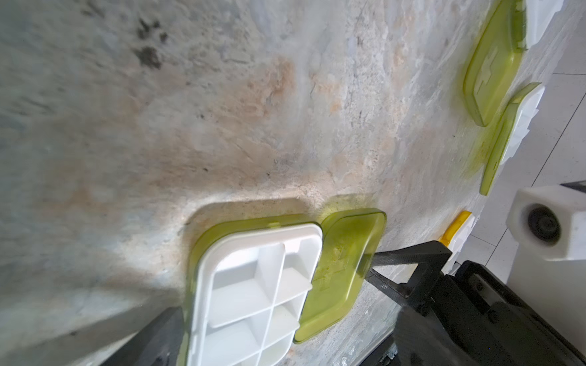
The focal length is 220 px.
Of the spot at pixel (460, 237) and the spot at pixel (183, 236), the lower depth value goes to the spot at pixel (183, 236).
Looking through the camera, the spot at pixel (338, 265) is about 0.16 metres away.
The spot at pixel (183, 236) lies at a distance from the spot at pixel (460, 237) of about 0.40 metres.
The nearer to the camera, of the spot at pixel (128, 252) and the spot at pixel (369, 278), is the spot at pixel (128, 252).
From the viewpoint of this photo, the spot at pixel (143, 258) is 0.08 metres away.
From the viewpoint of this photo, the spot at pixel (116, 329) is 0.08 metres away.
The Euclidean distance from the spot at pixel (116, 329) to the spot at pixel (369, 278) measures 0.19 metres.
